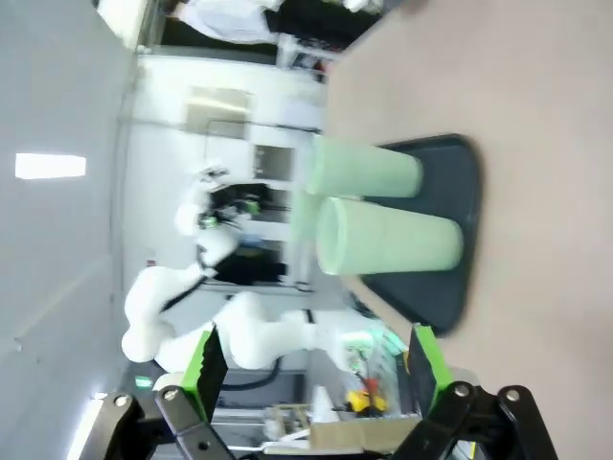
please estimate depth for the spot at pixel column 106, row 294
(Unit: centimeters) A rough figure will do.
I'd estimate 376 cm.
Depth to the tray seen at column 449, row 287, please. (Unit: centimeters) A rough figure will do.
About 41 cm from the camera.
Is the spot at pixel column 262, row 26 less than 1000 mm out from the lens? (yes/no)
no
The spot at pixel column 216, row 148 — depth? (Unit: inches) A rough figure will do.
That's 157 in.
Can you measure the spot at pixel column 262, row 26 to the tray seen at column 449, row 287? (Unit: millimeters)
Roughly 2310 mm.
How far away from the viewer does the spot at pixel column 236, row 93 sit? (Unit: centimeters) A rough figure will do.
Depth: 390 cm.
